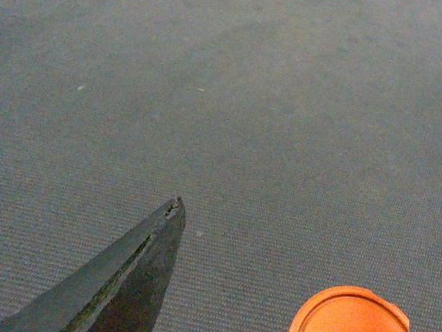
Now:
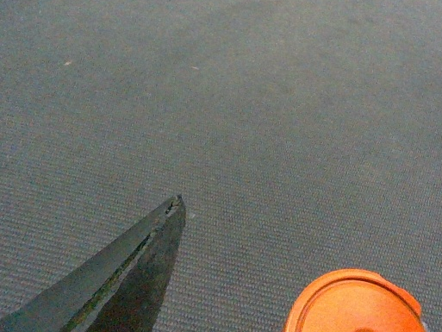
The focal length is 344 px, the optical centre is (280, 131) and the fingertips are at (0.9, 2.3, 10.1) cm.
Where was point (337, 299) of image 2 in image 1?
[335, 314]
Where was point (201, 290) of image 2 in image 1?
[208, 305]
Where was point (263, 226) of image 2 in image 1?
[266, 243]
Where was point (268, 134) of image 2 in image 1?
[271, 153]
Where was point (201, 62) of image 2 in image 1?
[206, 84]
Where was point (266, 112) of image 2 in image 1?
[269, 132]
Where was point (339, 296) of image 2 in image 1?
[334, 312]
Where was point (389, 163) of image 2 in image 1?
[388, 180]
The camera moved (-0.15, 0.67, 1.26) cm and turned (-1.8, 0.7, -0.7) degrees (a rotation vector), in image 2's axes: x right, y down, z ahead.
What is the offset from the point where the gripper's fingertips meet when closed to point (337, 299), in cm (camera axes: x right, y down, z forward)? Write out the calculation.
Same point in image 1: (335, 314)
Lens distortion: small
With the camera's turn undone = (335, 314) rotated by (1.8, -0.7, 0.7) degrees = (328, 301)
Disparity in x = 328 - 337 = -9 px, too small to triangulate
Depth by eye ≈ 9.5 cm
Right of the camera = (x - centre x) · depth / focal length = (337 - 280) · 9.5 / 344 = 1.6 cm
Down from the camera = (y - centre y) · depth / focal length = (299 - 131) · 9.5 / 344 = 4.6 cm
Offset = (right, down, depth) - fingertips = (1.6, 4.6, 9.5) - (0.9, 2.3, 10.1) = (0.7, 2.3, -0.6) cm
Between the fingers? no
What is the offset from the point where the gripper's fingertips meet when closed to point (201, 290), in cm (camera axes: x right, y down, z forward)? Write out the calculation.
Same point in image 1: (208, 305)
Lens distortion: small
With the camera's turn undone = (208, 305) rotated by (1.8, -0.7, 0.7) degrees = (203, 291)
Disparity in x = 203 - 201 = 2 px, too small to triangulate
Depth by eye ≈ 16.8 cm
Right of the camera = (x - centre x) · depth / focal length = (201 - 280) · 16.8 / 344 = -3.9 cm
Down from the camera = (y - centre y) · depth / focal length = (290 - 131) · 16.8 / 344 = 7.8 cm
Offset = (right, down, depth) - fingertips = (-3.9, 7.8, 16.8) - (0.9, 2.3, 10.1) = (-4.8, 5.5, 6.7) cm
Between the fingers? no
